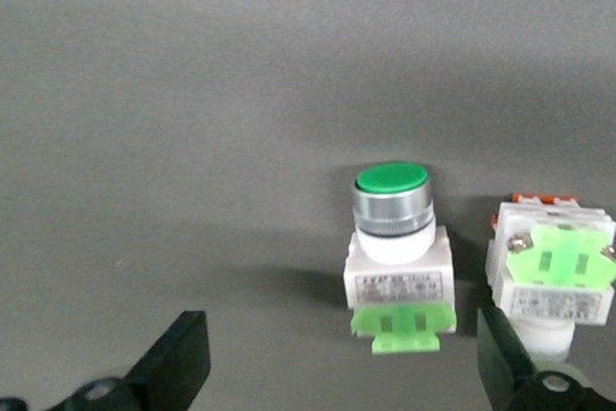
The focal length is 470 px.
Operator: Someone behind the camera has a finger on the upright green button near (395, 232). Should I tell them to slide it left or right to reach the tipped green button near (554, 274)?
A. left
B. right
Robot: B
Operator: After exchanging the two side halves of this picture, would the left half contain the tipped green button near (554, 274)?
A. yes
B. no
Robot: A
